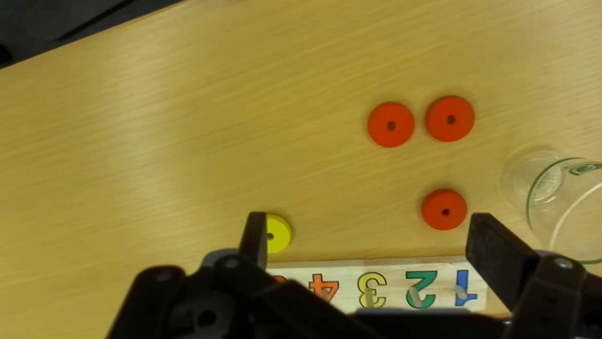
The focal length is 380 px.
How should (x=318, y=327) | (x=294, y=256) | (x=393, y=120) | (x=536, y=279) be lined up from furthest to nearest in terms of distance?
(x=294, y=256) > (x=393, y=120) > (x=536, y=279) > (x=318, y=327)

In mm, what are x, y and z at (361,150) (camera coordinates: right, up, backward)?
(52, 16, -323)

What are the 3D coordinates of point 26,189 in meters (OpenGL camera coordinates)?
(-0.265, -0.020, -0.362)

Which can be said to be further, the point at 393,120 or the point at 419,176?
the point at 419,176

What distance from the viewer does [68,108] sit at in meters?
0.330

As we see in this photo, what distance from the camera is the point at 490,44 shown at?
286 millimetres

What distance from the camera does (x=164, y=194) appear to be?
352 mm

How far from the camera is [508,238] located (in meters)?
0.133

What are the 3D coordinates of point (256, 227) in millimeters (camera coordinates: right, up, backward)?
(-16, -22, -140)

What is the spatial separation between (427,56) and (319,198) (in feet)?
0.483

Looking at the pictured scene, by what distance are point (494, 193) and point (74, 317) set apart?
1.479 ft

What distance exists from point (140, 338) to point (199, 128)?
0.260 metres

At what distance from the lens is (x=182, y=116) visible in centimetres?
32.5

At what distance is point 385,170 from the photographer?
327 millimetres

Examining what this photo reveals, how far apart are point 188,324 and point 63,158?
30.8 centimetres

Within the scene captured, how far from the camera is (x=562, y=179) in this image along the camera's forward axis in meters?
0.245

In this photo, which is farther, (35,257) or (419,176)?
(35,257)

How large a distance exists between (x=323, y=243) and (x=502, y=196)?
162 millimetres

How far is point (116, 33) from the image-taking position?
12.00 inches

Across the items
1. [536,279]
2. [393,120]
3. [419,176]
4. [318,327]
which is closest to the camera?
[318,327]

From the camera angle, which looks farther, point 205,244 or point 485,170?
point 205,244

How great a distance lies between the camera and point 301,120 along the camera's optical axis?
1.043 ft

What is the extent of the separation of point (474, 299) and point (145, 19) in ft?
1.240
